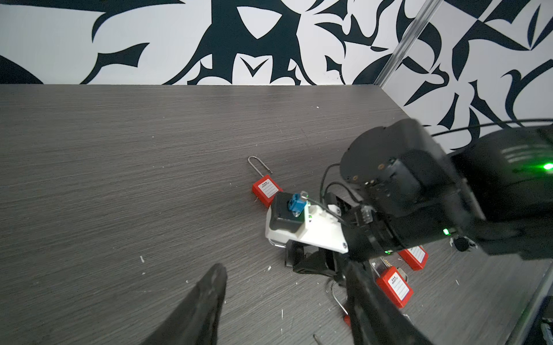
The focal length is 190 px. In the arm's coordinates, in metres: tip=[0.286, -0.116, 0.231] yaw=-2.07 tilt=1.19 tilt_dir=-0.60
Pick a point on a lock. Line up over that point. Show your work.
Lock: at (265, 187)
Going straight down, the gripper lands at: (240, 318)
Gap right in the image: about 0.020 m
Gap up in the image: about 0.182 m
Image right, in the arm's axes = (cos(yaw), sin(yaw)) = (cos(-2.07), sin(-2.07)) = (-0.479, -0.878)
Image up, in the arm's axes = (-sin(yaw), cos(yaw)) = (0.878, -0.479)
Move = gap right * image right + gap up * image up = 0.020 * (-0.479, -0.878) + 0.182 * (0.878, -0.479) = (0.150, -0.105) m
New position = tip + move = (0.286, -0.116) + (0.150, -0.105) = (0.436, -0.221) m
Distance to move = sqrt(0.150^2 + (-0.105)^2) = 0.183 m
Lined up before moving (within 0.02 m)? 0.183 >= 0.02, so no
